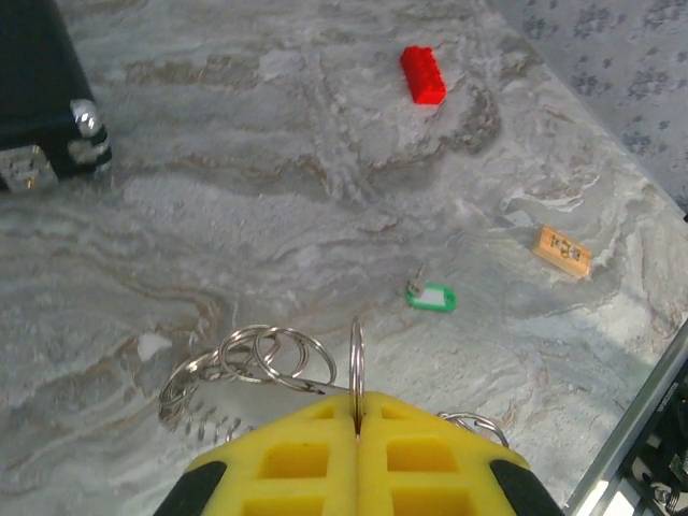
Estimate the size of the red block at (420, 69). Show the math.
Actual size ≈ 6.6 cm
Edge pixels: (412, 46), (433, 104)
Size in the image = sqrt((433 - 412)^2 + (104 - 46)^2) = 62 px
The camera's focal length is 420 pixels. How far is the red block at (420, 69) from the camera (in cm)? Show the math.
Depth = focal length * actual size / size in the image = 420 * 6.6 / 62 = 44.7 cm
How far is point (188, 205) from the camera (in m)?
0.33
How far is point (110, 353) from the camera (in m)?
0.28
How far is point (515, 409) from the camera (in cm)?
35.6
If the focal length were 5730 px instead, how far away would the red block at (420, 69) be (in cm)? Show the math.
Depth = focal length * actual size / size in the image = 5730 * 6.6 / 62 = 610.0 cm
